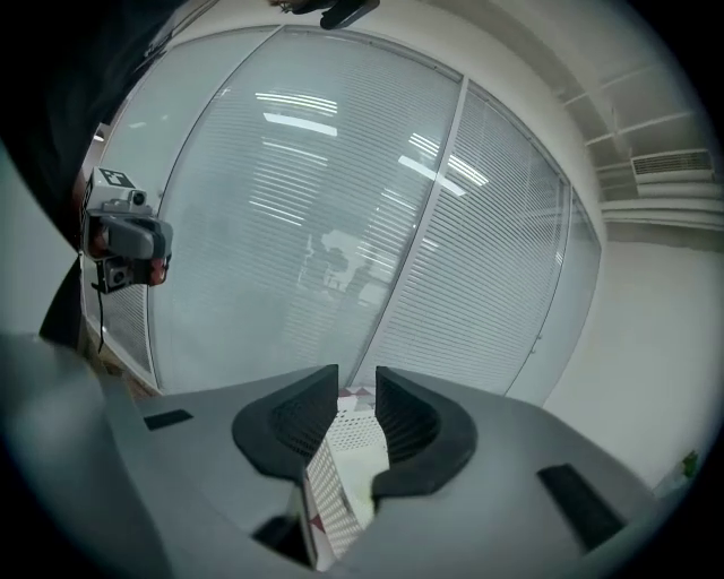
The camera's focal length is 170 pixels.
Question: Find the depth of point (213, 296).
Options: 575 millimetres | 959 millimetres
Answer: 575 millimetres

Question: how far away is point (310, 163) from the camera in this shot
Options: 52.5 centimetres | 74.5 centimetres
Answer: 52.5 centimetres

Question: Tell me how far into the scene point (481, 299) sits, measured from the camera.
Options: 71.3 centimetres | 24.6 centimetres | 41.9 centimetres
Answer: 71.3 centimetres

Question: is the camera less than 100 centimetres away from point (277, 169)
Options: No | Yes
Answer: Yes

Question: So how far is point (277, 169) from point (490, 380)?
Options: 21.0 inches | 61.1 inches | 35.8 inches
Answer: 61.1 inches

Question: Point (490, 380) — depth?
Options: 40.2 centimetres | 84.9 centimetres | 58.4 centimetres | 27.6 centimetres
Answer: 84.9 centimetres

